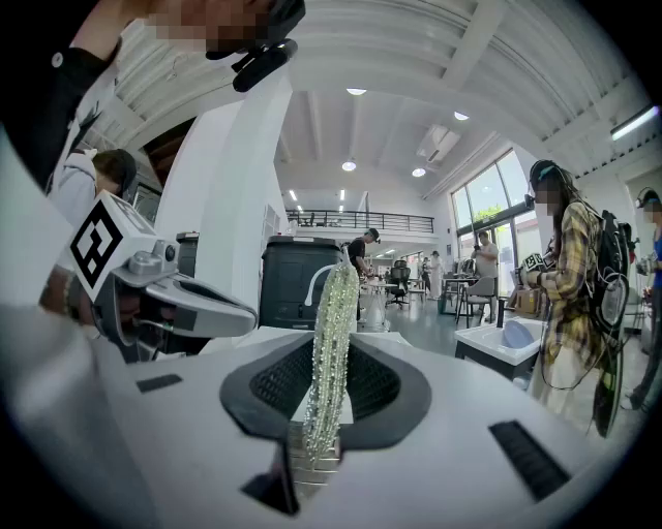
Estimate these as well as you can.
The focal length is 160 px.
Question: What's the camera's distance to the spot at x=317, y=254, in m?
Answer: 1.021

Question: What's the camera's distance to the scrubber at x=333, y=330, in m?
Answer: 0.073

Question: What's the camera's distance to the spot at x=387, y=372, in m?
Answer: 0.061

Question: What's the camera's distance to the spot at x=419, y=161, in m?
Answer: 4.910

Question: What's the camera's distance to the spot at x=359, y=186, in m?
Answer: 5.814

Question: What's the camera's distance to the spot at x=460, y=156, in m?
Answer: 3.480

